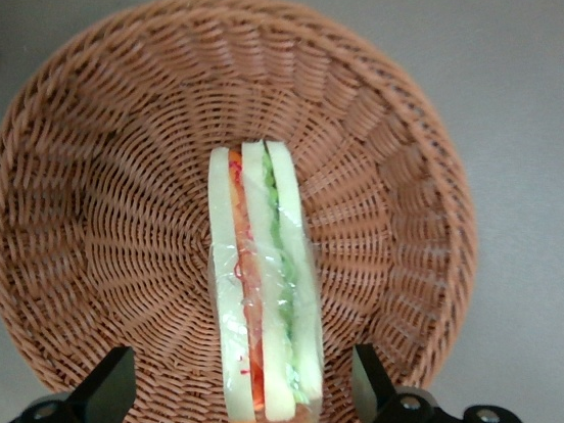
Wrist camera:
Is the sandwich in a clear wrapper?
Yes, it's wrapped in clear plastic.

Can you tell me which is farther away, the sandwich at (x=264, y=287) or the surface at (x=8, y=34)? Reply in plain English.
Of the sandwich at (x=264, y=287) and the surface at (x=8, y=34), the more distant from the viewpoint is the surface at (x=8, y=34).

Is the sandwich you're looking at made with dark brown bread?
No, the bread is white.

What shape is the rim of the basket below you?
Round

